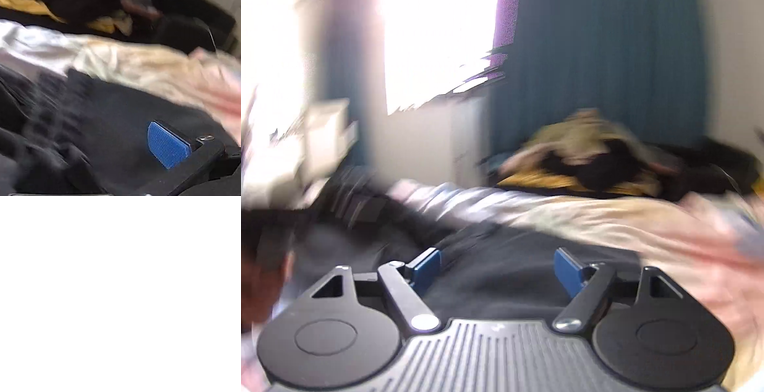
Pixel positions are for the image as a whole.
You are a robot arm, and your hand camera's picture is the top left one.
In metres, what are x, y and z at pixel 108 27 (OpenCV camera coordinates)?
(-0.050, -0.307, 1.170)

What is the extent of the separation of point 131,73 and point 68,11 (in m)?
0.629

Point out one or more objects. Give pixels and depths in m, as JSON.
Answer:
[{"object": "bed", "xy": [136, 60], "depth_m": 0.545}]

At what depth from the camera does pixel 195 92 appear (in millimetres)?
560

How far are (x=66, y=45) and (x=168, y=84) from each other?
215 mm

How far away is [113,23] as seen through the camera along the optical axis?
1.194 m

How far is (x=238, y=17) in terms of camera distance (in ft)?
5.107

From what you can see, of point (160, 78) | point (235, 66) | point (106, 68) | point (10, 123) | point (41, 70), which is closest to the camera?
point (10, 123)

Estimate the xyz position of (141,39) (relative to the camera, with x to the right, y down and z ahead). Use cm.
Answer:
(10.1, -27.1, 127.5)

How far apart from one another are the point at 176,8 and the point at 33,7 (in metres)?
1.146

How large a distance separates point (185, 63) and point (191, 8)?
127.8 cm

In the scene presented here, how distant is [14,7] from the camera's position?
0.920 meters

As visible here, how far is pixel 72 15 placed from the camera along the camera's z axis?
1027mm

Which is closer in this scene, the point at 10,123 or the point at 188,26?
the point at 10,123

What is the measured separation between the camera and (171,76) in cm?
56.4

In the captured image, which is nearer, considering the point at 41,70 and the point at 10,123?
the point at 10,123

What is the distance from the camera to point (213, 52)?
1.308 metres

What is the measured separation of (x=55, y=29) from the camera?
100.2cm
